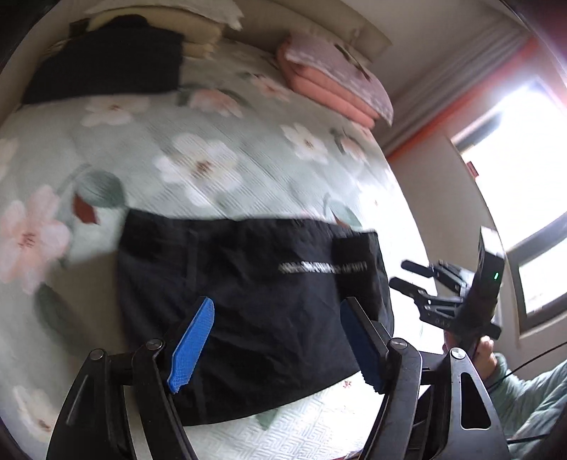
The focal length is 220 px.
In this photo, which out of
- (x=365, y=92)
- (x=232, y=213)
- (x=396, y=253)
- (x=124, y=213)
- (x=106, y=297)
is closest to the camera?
(x=106, y=297)

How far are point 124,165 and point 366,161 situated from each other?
887mm

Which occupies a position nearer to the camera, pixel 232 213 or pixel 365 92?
pixel 232 213

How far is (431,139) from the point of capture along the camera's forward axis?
3.904 feet

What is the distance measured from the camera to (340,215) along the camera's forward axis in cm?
57.9

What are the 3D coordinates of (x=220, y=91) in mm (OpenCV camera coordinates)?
(-189, -471, 551)

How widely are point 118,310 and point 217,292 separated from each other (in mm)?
155

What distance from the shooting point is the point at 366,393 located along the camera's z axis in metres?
0.361

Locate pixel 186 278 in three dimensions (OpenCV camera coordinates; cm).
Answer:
(-13.1, 5.2, 28.3)

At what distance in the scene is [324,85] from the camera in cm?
80.9

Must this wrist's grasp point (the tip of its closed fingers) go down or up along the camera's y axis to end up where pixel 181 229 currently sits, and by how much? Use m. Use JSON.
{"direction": "up", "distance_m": 0.053}

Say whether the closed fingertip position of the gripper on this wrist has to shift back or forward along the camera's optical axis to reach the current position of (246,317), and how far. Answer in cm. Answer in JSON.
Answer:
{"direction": "forward", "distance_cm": 15.5}

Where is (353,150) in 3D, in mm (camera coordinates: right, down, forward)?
(306, -383, 828)

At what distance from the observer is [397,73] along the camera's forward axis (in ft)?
3.708

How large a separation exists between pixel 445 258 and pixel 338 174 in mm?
1161

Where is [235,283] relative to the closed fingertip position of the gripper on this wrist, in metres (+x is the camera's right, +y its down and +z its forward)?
(-0.063, 0.026, 0.173)

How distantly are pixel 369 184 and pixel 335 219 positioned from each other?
1.075 ft

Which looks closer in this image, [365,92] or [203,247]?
[203,247]

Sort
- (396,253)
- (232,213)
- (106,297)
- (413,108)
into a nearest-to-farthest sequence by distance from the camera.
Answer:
(106,297)
(232,213)
(396,253)
(413,108)

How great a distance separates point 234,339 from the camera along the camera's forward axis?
0.882 feet

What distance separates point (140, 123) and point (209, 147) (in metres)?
0.182

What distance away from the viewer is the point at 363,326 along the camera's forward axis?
86 millimetres

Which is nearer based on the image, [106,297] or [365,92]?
[106,297]

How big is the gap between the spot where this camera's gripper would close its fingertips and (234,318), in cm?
17.9

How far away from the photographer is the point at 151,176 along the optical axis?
0.341 meters

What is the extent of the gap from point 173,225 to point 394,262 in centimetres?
63.2

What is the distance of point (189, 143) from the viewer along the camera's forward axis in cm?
41.5
